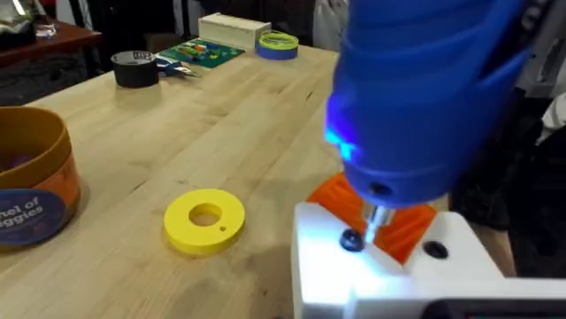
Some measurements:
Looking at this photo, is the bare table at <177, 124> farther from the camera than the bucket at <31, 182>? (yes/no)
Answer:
Yes
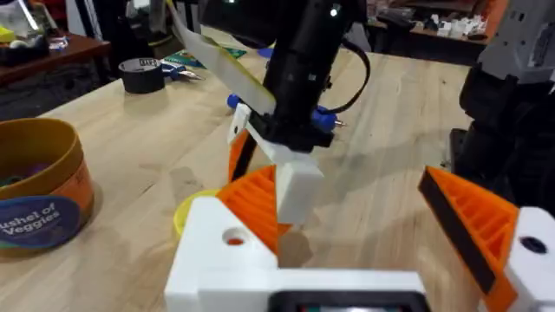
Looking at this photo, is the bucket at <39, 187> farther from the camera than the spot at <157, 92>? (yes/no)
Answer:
No
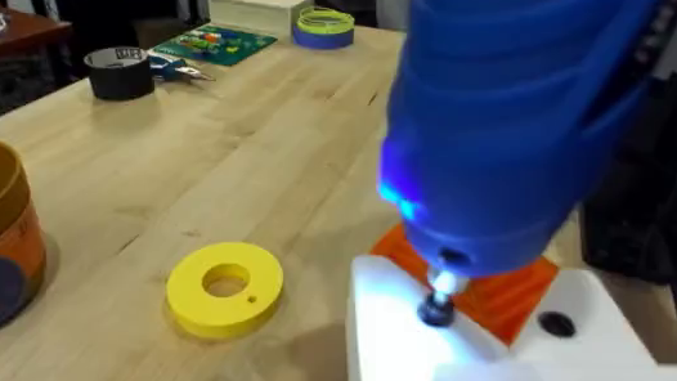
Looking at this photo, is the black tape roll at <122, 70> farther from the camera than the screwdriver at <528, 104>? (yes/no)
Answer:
Yes
